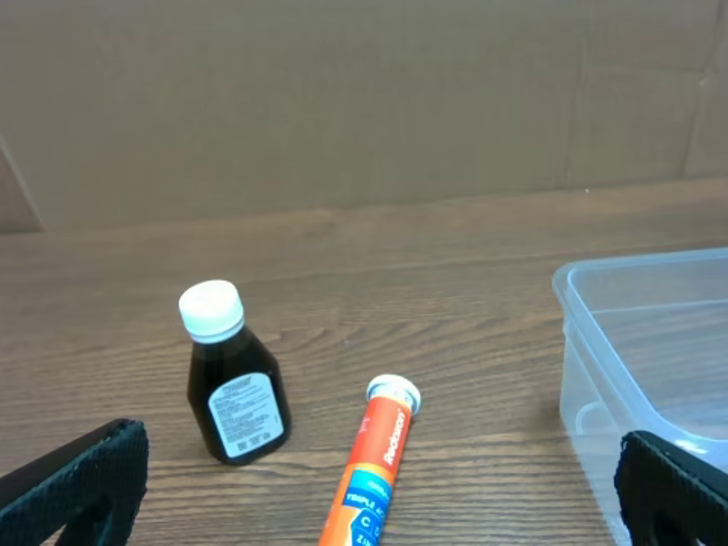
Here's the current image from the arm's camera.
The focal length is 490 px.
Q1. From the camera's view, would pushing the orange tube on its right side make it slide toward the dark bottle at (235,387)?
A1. yes

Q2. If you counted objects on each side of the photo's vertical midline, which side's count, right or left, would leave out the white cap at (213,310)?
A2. right

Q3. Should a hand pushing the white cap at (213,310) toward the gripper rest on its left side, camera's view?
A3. yes

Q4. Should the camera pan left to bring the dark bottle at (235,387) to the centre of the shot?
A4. yes

